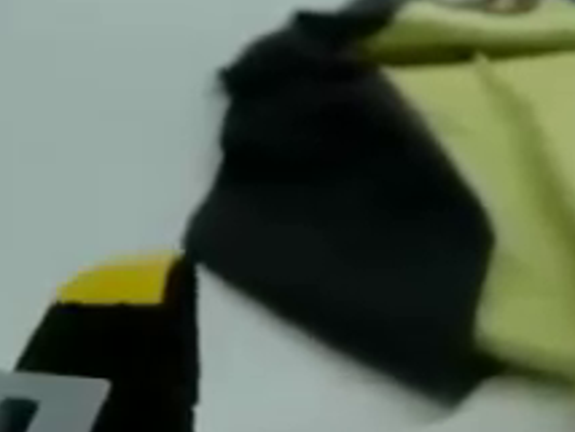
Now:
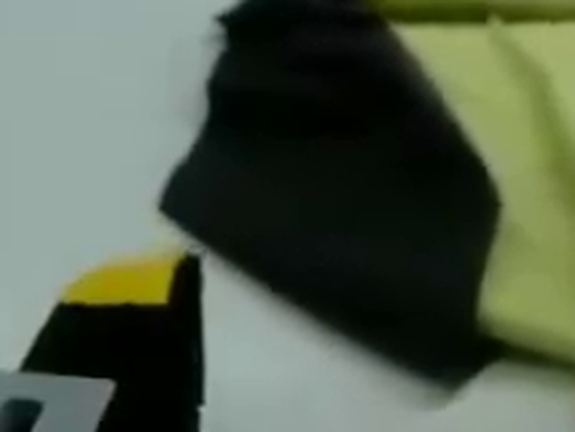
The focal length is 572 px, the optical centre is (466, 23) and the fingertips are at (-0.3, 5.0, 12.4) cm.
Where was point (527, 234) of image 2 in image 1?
[518, 258]
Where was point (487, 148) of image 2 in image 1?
[477, 179]
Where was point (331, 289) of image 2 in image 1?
[336, 315]
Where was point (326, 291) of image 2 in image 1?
[326, 313]
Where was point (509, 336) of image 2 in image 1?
[503, 354]
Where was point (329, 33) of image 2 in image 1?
[323, 83]
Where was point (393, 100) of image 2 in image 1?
[387, 140]
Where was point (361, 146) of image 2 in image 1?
[359, 185]
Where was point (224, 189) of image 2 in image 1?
[235, 232]
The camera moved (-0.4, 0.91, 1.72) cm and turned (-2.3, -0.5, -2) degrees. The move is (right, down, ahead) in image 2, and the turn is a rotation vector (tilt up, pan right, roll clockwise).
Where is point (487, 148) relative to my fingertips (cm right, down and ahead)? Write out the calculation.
Match in image 1: (477, 179)
Lens distortion: small
With the camera's turn undone = (477, 179) rotated by (2.3, 0.5, 2) degrees = (477, 155)
Parallax in x = 477 - 487 = -10 px
Pixels from centre = 477 - 466 = 11 px
Depth = (focal length × move right - pixels from centre × move ahead) / parallax = (572 × (-0.4) - 11 × 1.72) / (-10) = (-228.8 - 18.92) / (-10) = -247.72 / (-10) = 24.8 cm
Right of the camera ≈ 0.9 cm
Down from the camera ≈ 5.6 cm
From the fingertips = (right, down, depth) - fingertips = (0.9, 5.6, 24.8) - (-0.3, 5.0, 12.4) = (1.2, 0.6, 12.4) cm
Between the fingers? no
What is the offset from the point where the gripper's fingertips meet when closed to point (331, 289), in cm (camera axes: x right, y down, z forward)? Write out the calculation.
Match in image 1: (336, 315)
Lens distortion: too large to triangulate
Depth ≈ 15.7 cm
Right of the camera ≈ -4.1 cm
Down from the camera ≈ 8.1 cm
From the fingertips = (right, down, depth) - fingertips = (-4.1, 8.1, 15.7) - (-0.3, 5.0, 12.4) = (-3.8, 3.1, 3.3) cm
Between the fingers? no
